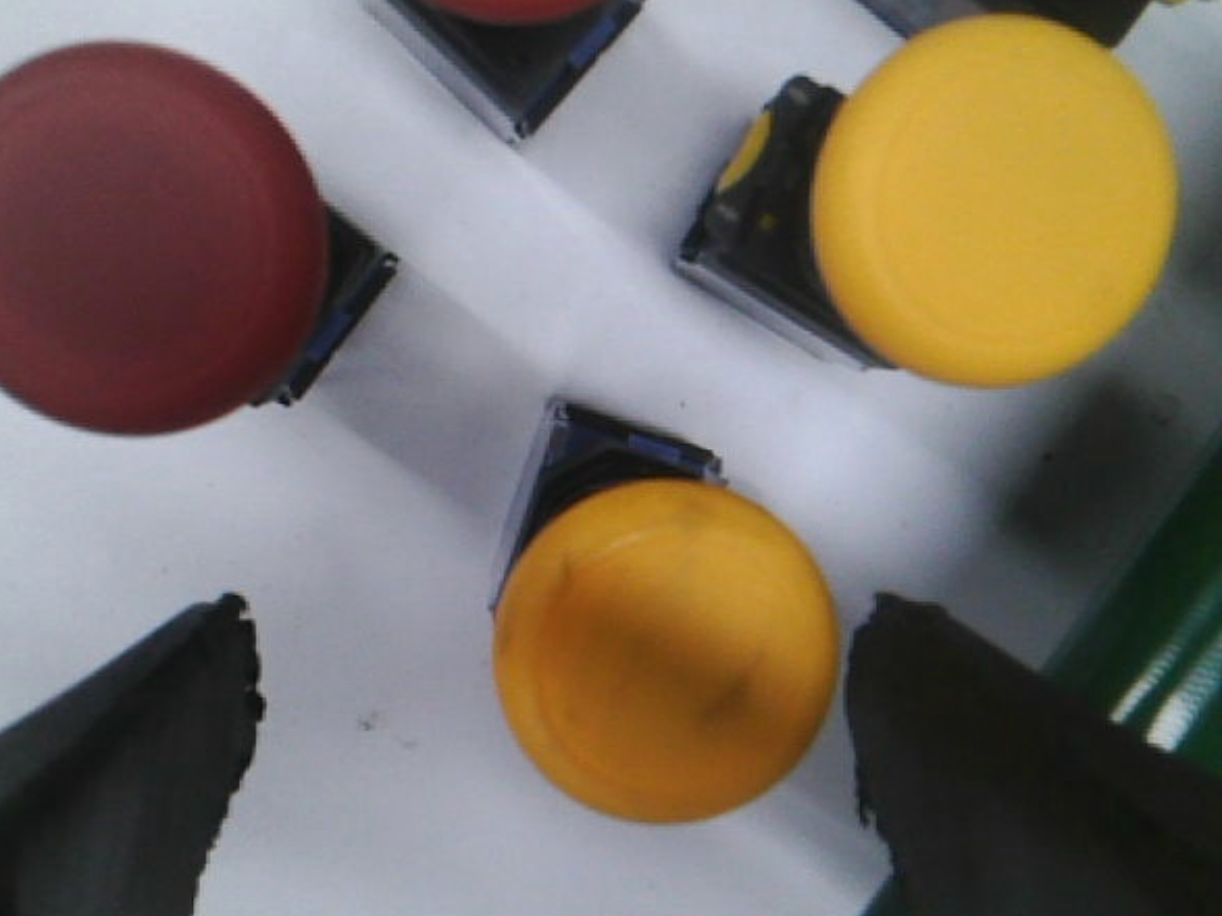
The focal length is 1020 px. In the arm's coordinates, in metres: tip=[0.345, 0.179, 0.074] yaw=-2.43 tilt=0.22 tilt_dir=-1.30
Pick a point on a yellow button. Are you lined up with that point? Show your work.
Yellow button: pixel (669, 625)
Going straight down, the gripper lands at: (553, 730)
Offset right in the image ≈ 0.012 m
Offset up in the image ≈ 0.014 m
Image right, in the arm's axes = (cos(yaw), sin(yaw)) = (cos(-2.43), sin(-2.43)) = (-0.757, -0.653)
Image up, in the arm's axes = (-sin(yaw), cos(yaw)) = (0.653, -0.757)
Move = offset right × image right + offset up × image up = 0.012 × (-0.757, -0.653) + 0.014 × (0.653, -0.757) = (0.000, -0.018) m
Target = tip + move = (0.345, 0.179) + (0.000, -0.018) = (0.345, 0.161) m
Length of the move = √(0.000² + (-0.018)²) = 0.018 m
Lined up (within 0.02 m)? 0.018 < 0.02, so yes
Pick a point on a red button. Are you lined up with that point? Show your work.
Red button: pixel (128, 236)
Going straight down, the gripper lands at: (553, 730)
Offset right in the image ≈ -0.044 m
Offset up in the image ≈ 0.053 m
Image right, in the arm's axes = (cos(yaw), sin(yaw)) = (cos(-2.43), sin(-2.43)) = (-0.757, -0.653)
Image up, in the arm's axes = (-sin(yaw), cos(yaw)) = (0.653, -0.757)
Move = offset right × image right + offset up × image up = -0.044 × (-0.757, -0.653) + 0.053 × (0.653, -0.757) = (0.068, -0.011) m
Target = tip + move = (0.345, 0.179) + (0.068, -0.011) = (0.413, 0.168) m
Length of the move = √(0.068² + (-0.011)²) = 0.069 m
Lined up (within 0.02 m)? 0.069 ≥ 0.02, so no
